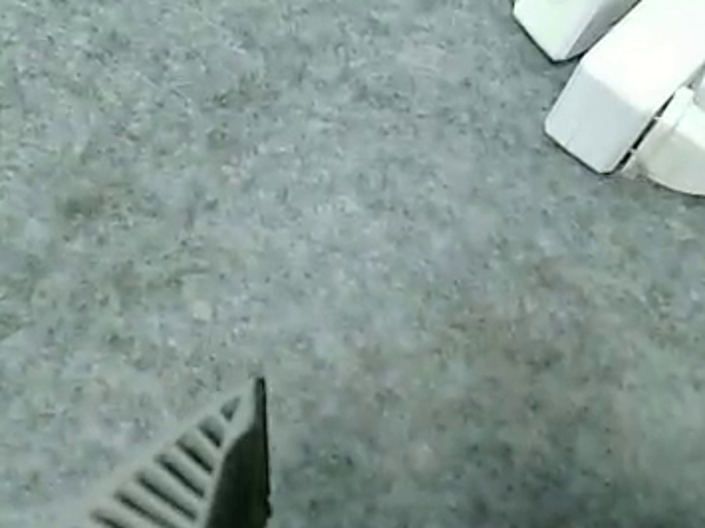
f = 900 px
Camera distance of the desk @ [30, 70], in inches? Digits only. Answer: 6.2
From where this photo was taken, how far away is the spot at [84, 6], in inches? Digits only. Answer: 6.5
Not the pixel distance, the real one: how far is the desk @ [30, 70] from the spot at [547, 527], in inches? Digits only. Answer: 4.7
